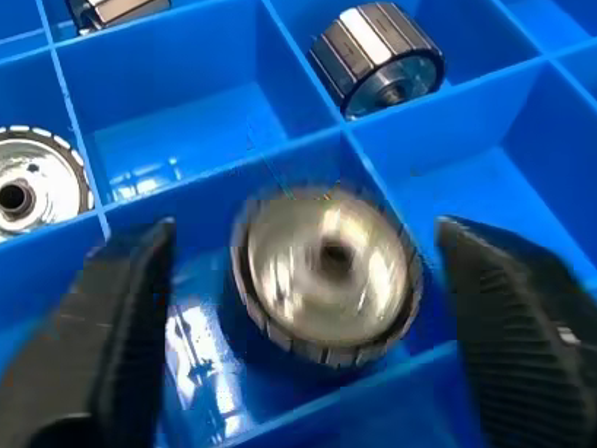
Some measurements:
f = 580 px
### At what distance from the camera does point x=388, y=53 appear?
141 mm

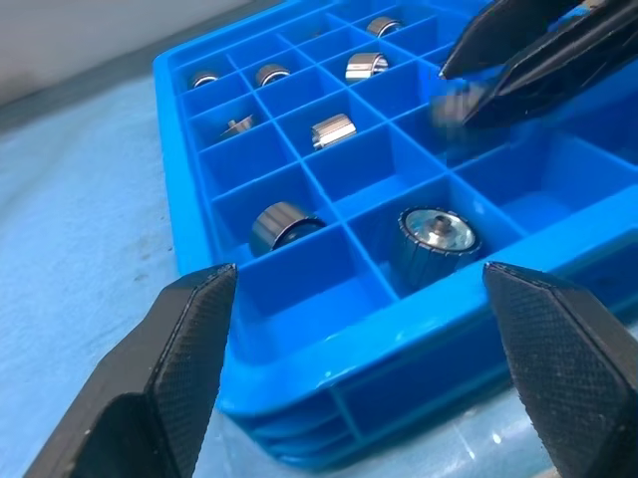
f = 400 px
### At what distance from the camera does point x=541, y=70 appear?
140 mm

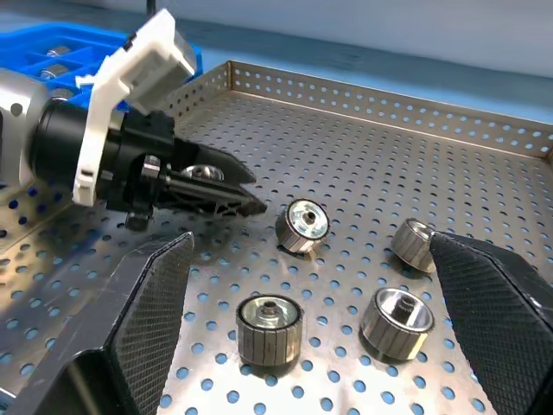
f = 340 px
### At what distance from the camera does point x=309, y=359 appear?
197 mm

